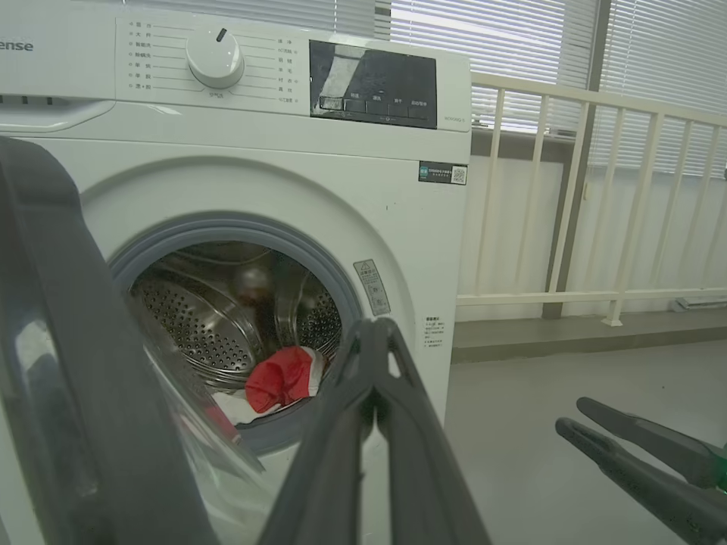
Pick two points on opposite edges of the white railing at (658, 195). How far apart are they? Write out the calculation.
True span ≈ 90.0 cm
Edges: (646, 298), (670, 105)
Span in the image = √((670 - 646)² + (298 - 105)²) = 194 px
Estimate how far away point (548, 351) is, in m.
1.612
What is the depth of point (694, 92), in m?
1.677
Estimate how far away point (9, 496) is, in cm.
41.7
